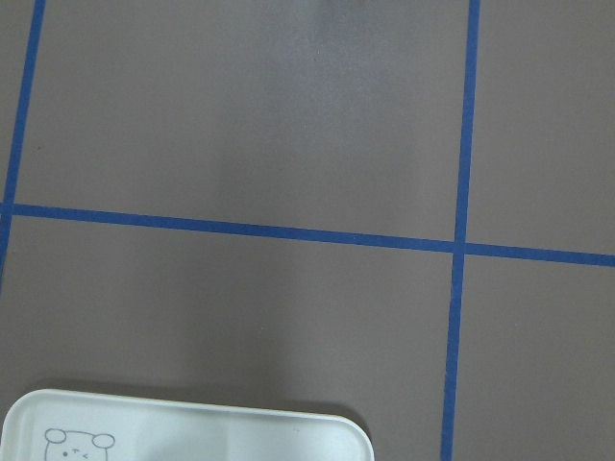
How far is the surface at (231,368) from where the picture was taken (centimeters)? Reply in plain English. The surface at (231,368) sits 38.7 cm from the camera.
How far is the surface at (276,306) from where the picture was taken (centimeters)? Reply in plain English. The surface at (276,306) sits 39.1 cm from the camera.
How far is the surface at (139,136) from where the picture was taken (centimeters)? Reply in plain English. The surface at (139,136) sits 40.1 cm from the camera.
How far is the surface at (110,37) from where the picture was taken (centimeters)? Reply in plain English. The surface at (110,37) sits 40.7 cm from the camera.
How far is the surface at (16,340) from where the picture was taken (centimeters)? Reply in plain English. The surface at (16,340) sits 38.8 cm from the camera.
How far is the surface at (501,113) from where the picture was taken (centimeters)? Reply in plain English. The surface at (501,113) sits 40.4 cm from the camera.
